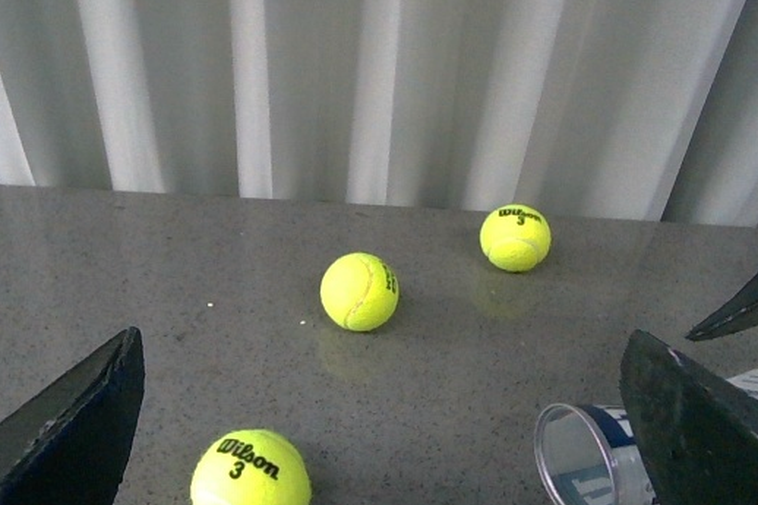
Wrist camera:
What's the hand-relative offset to the ball seen at <252, 486>? I need it in centimeters.
left by 4.7 cm, down by 20.3 cm, forward by 12.2 cm
